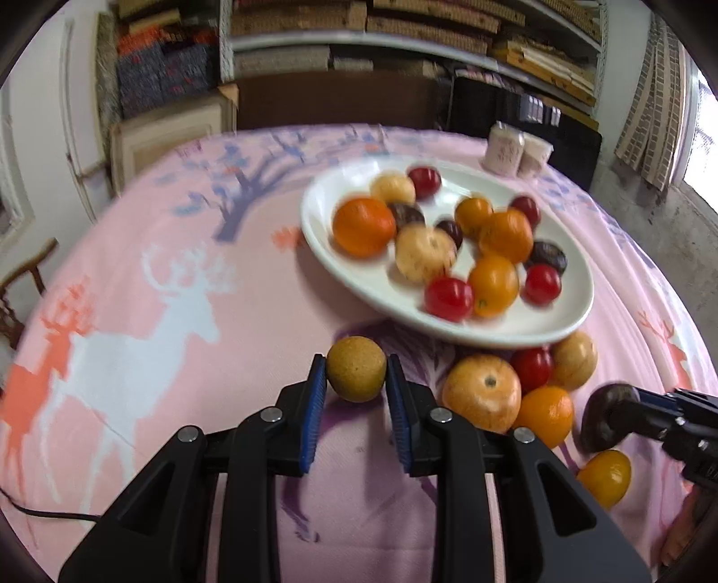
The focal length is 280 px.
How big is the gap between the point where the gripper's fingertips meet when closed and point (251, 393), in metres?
0.06

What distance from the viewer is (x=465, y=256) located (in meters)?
0.21

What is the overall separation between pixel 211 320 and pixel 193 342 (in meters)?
0.02

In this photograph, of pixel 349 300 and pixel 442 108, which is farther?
pixel 442 108

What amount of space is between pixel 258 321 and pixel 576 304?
0.23 m

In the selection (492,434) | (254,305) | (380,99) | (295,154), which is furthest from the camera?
(380,99)

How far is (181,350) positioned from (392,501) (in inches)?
5.68

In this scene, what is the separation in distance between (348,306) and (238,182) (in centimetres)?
24.1

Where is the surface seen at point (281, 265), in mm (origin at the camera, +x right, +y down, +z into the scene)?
(-55, -22, 201)

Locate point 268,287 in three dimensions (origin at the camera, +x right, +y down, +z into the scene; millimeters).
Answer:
(-60, -5, 186)

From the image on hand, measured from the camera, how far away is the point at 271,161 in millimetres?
349

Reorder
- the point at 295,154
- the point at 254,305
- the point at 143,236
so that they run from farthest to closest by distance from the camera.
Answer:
1. the point at 295,154
2. the point at 143,236
3. the point at 254,305

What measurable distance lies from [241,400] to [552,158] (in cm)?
152.9

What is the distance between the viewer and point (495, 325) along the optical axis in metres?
0.16

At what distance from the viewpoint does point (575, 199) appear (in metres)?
0.37

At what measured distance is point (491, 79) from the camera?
33.43 inches

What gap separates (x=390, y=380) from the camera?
10.5 centimetres

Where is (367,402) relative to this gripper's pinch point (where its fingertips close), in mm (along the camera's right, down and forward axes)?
(7, 21, 5)

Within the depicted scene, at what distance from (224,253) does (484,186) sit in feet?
0.94

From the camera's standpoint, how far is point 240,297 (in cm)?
17.8

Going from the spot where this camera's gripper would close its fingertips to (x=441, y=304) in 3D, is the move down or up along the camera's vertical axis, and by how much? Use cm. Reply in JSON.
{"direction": "up", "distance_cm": 3.0}

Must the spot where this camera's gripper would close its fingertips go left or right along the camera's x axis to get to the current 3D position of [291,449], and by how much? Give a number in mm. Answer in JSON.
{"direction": "left", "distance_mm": 18}

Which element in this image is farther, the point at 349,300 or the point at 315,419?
the point at 349,300

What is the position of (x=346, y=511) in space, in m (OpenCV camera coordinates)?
(-0.004, 0.097, 0.095)

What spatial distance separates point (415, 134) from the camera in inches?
20.02

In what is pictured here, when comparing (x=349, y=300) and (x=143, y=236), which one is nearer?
(x=349, y=300)

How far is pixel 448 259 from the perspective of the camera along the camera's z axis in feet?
0.55
